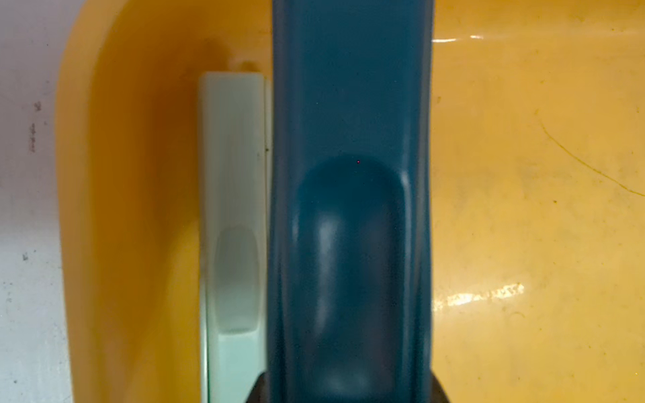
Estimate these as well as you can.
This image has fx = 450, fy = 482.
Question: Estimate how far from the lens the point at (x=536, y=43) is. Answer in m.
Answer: That's 0.188m.

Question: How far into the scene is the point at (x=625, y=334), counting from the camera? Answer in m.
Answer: The point at (x=625, y=334) sits about 0.217m away.

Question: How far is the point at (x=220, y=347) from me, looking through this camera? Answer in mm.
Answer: About 158mm from the camera.

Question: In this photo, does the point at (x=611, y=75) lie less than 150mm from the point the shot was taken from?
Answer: no

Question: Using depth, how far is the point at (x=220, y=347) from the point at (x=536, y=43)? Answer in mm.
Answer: Estimated: 171mm.

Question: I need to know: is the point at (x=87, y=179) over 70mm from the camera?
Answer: yes

